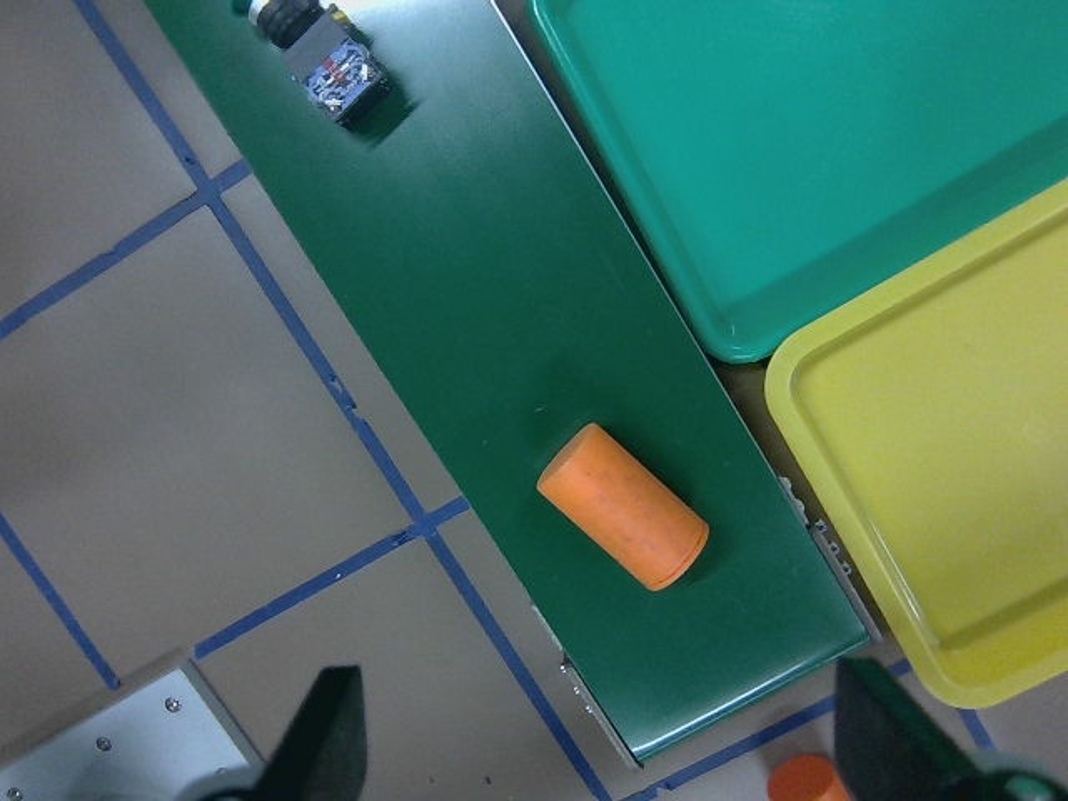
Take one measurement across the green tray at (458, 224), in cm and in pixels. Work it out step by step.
Actual size ≈ 14.8 cm
Edges: (397, 391), (632, 242)
Size in the image = √((632 - 397)² + (391 - 242)²) = 278 px
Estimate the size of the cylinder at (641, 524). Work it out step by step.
Actual size ≈ 8.8 cm
Edges: (561, 451), (688, 566)
Size in the image = √((688 - 561)² + (566 - 451)²) = 171 px
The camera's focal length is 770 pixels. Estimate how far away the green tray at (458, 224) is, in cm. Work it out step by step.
Distance = focal length × actual size / size in the image = 770 × 14.8 / 278 = 41.0 cm
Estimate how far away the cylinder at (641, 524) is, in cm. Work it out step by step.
Distance = focal length × actual size / size in the image = 770 × 8.8 / 171 = 39.6 cm
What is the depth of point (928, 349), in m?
0.465
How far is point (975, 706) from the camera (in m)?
0.475
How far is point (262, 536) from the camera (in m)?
0.508
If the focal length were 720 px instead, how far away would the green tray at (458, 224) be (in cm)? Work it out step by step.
Distance = focal length × actual size / size in the image = 720 × 14.8 / 278 = 38.3 cm
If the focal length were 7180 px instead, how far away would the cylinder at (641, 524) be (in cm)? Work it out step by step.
Distance = focal length × actual size / size in the image = 7180 × 8.8 / 171 = 369.5 cm
